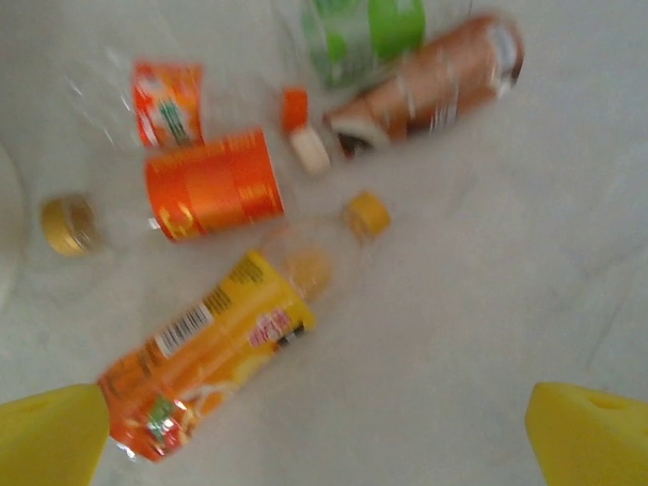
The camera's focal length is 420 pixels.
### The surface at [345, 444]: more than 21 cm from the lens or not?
Yes

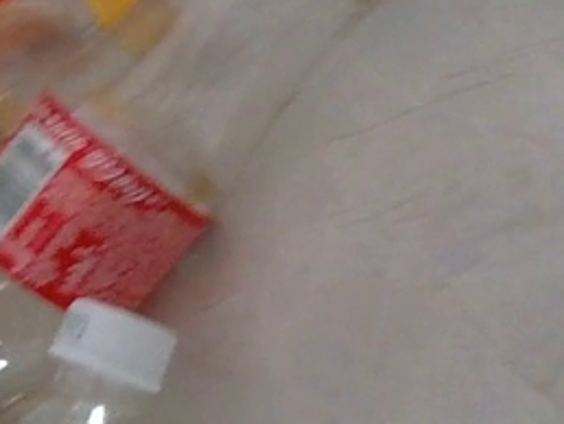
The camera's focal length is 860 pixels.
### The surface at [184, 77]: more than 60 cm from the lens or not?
No

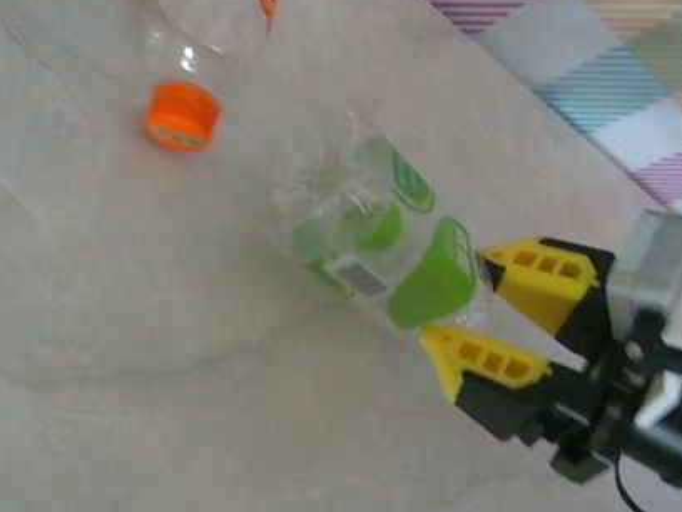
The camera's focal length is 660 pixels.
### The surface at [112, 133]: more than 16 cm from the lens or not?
Yes

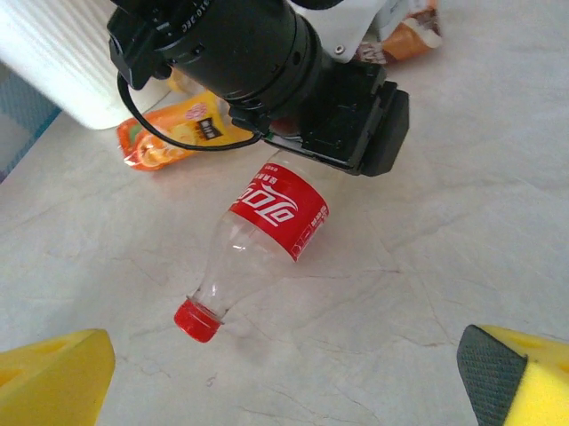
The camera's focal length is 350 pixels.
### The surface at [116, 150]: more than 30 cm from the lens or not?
Yes

